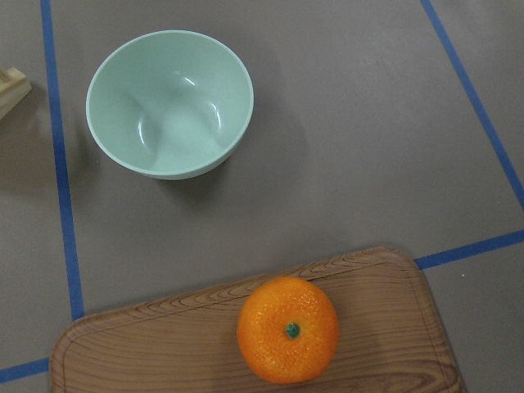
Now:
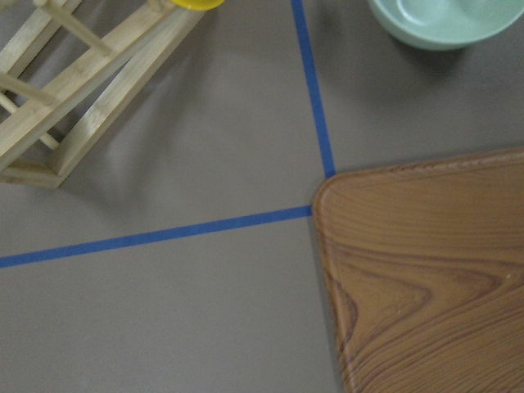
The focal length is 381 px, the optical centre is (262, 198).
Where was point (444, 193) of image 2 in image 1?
[192, 331]
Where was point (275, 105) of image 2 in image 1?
[25, 244]
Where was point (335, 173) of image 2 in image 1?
[81, 316]
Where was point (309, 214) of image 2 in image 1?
[48, 368]
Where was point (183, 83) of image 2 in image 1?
out of view
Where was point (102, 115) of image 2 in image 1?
out of view
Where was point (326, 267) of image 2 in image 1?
out of view
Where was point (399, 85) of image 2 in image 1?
[154, 216]
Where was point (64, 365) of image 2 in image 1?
out of view
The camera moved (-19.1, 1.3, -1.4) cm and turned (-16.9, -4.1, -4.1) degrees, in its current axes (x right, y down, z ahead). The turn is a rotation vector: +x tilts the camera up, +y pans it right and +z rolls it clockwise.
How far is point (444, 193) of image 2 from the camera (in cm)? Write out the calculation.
Same point in image 1: (192, 331)
Lens distortion: small
Corrected for the turn = (192, 331) rotated by (16.9, 4.1, 4.1) degrees = (218, 209)
Parallax in x = 218 − 444 = -226 px
Pixels from centre = 218 − 262 = -44 px
Depth = (focal length × move right − pixels from centre × move ahead) ÷ parallax = (381 × (-19.1) − (-44) × (-1.4)) ÷ (-226) = (-7277.1 − 61.6) ÷ (-226) = -7338.7 ÷ (-226) = 32.5 cm
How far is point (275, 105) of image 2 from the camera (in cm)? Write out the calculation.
Same point in image 1: (25, 244)
Lens distortion: small
Corrected for the turn = (25, 244) rotated by (16.9, 4.1, 4.1) degrees = (60, 115)
Parallax in x = 60 − 275 = -215 px
Pixels from centre = 60 − 262 = -202 px
Depth = (focal length × move right − pixels from centre × move ahead) ÷ parallax = (381 × (-19.1) − (-202) × (-1.4)) ÷ (-215) = (-7277.1 − 282.8) ÷ (-215) = -7559.9 ÷ (-215) = 35.2 cm
